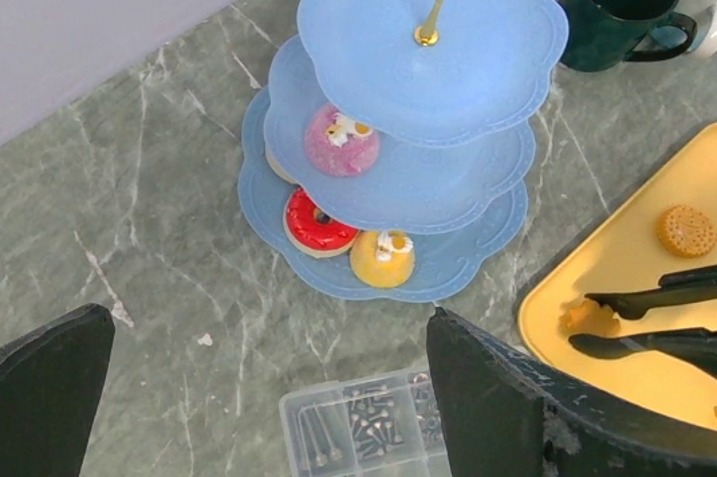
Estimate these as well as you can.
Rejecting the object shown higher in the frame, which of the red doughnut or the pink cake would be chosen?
The red doughnut
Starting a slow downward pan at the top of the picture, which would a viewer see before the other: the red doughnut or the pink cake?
The pink cake
